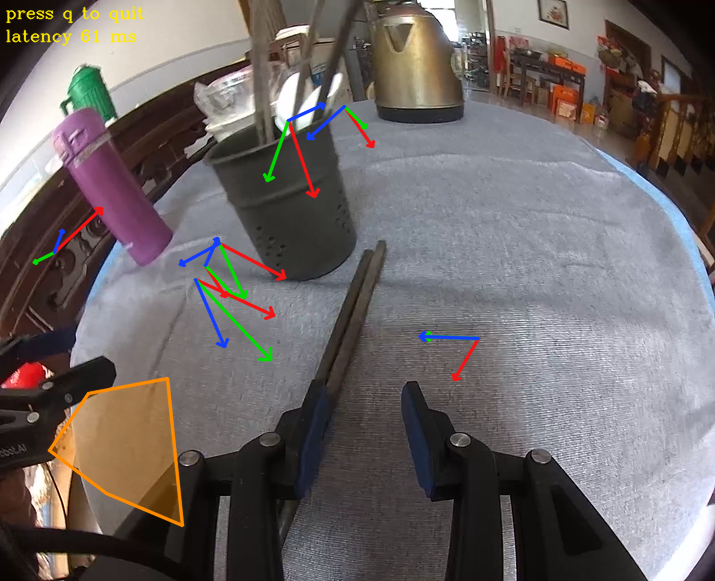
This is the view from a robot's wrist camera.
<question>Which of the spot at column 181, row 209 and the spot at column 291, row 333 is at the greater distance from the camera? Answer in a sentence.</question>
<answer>Between the spot at column 181, row 209 and the spot at column 291, row 333, the greater distance from the camera belongs to the spot at column 181, row 209.</answer>
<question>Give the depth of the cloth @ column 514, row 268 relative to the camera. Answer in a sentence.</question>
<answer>The cloth @ column 514, row 268 appears at a camera distance of 16.3cm.</answer>
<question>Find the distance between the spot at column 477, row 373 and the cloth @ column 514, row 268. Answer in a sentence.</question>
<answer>Taking depth into account, the spot at column 477, row 373 and the cloth @ column 514, row 268 are 8.2cm apart.</answer>
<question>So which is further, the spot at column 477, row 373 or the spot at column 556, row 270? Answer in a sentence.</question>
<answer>Seen from the camera, of the spot at column 477, row 373 and the spot at column 556, row 270 the further one is the spot at column 556, row 270.</answer>
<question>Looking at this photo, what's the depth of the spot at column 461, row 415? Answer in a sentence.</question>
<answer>The spot at column 461, row 415 has a depth from the camera of 12.1cm.</answer>
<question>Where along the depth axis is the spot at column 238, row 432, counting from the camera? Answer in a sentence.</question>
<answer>Relative to the camera, the spot at column 238, row 432 sits at a depth of 13.2cm.</answer>
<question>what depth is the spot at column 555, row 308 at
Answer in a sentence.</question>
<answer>The spot at column 555, row 308 is at a depth of 14.2cm.</answer>
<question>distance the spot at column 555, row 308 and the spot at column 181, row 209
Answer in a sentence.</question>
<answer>The actual distance between the spot at column 555, row 308 and the spot at column 181, row 209 is close to 44.6cm.</answer>
